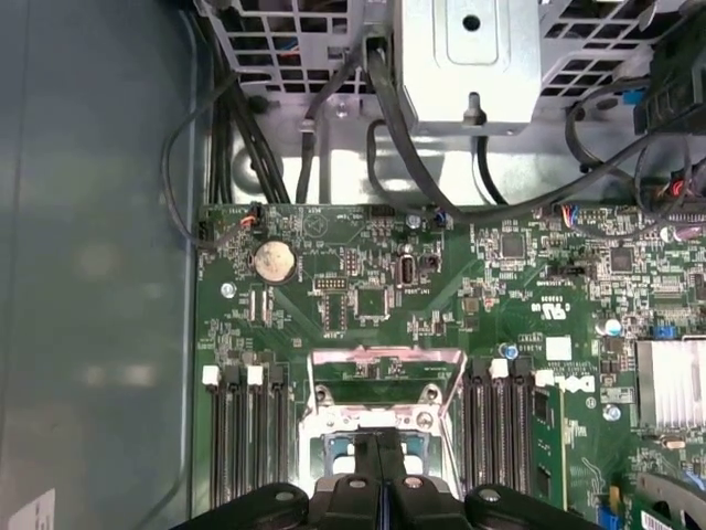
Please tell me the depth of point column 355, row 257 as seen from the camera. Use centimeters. 22.5
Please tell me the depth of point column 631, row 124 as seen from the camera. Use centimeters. 25.0
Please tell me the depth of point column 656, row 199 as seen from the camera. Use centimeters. 22.6
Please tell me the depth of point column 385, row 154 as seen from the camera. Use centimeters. 24.3
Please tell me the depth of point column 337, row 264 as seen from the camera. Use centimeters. 22.4
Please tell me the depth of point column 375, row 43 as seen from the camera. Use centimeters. 17.3
